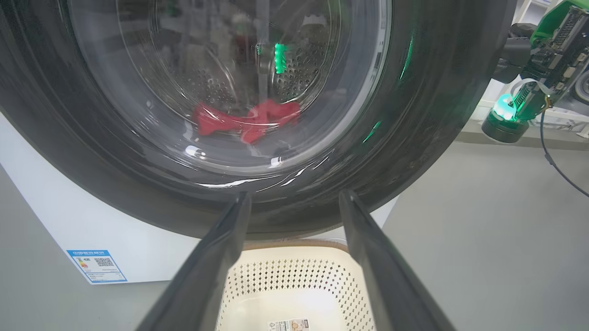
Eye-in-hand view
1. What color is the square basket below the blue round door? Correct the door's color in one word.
Black
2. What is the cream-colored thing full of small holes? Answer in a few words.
A plastic basket
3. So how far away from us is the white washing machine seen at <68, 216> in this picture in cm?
31.2
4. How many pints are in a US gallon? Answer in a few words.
Eight pints
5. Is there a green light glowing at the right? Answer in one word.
Yes
